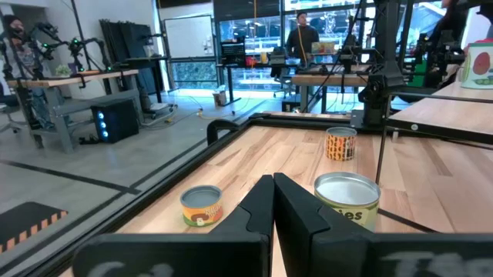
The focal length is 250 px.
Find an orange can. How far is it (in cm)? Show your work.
Position in the image: (341, 135)
Endpoints: (339, 160), (341, 127)
Apparent size = sqrt((341 - 339)**2 + (160 - 127)**2) = 33 px
Real size ~ 7.5 cm
Distance from the camera = focal length * real size / apparent size = 250 * 7.5 / 33 = 56.8 cm
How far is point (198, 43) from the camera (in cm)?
454.5
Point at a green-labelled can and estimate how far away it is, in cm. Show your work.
Position in the image: (348, 191)
Endpoints: (318, 177), (377, 208)
Apparent size = sqrt((377 - 318)**2 + (208 - 177)**2) = 67 px
Real size ~ 6.8 cm
Distance from the camera = focal length * real size / apparent size = 250 * 6.8 / 67 = 25.4 cm
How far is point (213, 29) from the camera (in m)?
4.348
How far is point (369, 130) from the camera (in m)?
0.677
